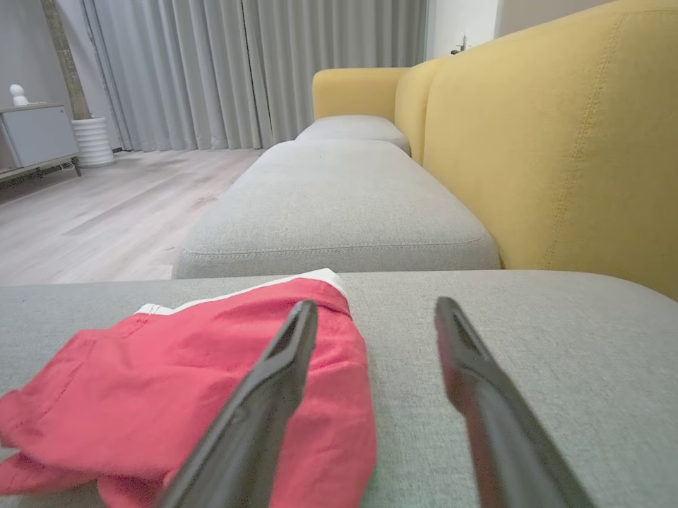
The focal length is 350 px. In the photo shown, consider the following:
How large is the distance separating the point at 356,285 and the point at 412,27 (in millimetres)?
3452

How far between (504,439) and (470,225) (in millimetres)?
594

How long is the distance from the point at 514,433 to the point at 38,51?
12.672 ft

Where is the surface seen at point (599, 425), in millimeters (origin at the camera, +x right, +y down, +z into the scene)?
(158, 104, 188)

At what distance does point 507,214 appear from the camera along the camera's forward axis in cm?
59.9

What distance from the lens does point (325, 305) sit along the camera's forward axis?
234 mm

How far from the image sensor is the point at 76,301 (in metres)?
0.358

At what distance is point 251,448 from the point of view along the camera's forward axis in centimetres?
6.5

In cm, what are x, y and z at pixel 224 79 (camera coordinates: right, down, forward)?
(-101.8, -157.0, 335.3)

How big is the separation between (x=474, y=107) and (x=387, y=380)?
0.772 meters

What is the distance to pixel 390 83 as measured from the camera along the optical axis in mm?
2488

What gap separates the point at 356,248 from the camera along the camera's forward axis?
567mm

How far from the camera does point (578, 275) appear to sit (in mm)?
390

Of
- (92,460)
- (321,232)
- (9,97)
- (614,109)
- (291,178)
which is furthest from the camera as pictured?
(9,97)

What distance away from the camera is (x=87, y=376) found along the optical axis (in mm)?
191

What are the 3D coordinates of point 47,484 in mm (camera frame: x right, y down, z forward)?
(-128, 101, 151)

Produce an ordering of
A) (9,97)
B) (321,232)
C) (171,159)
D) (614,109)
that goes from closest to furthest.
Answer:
(614,109) < (321,232) < (9,97) < (171,159)

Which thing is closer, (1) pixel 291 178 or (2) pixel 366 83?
(1) pixel 291 178

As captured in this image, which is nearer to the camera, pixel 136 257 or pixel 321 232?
pixel 321 232

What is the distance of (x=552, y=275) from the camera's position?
1.267ft

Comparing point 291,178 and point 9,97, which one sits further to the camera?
point 9,97

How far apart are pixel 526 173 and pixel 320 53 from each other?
10.452ft

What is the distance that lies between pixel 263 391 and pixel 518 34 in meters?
0.904
